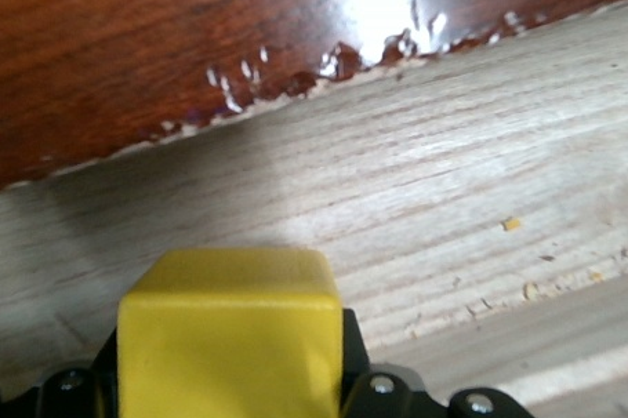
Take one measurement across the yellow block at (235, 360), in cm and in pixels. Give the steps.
True size ≈ 4.8 cm
Edges: (119, 360), (341, 360)
Apparent size = 341 - 119 = 222 px
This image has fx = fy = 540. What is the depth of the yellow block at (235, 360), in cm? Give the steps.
Depth = focal length × true size / apparent size = 540 × 4.8 / 222 = 11.7 cm
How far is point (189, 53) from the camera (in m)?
0.09
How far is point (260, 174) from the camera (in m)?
0.18
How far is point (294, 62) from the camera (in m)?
0.09
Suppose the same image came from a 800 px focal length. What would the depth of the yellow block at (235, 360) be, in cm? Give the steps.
Depth = focal length × true size / apparent size = 800 × 4.8 / 222 = 17.3 cm
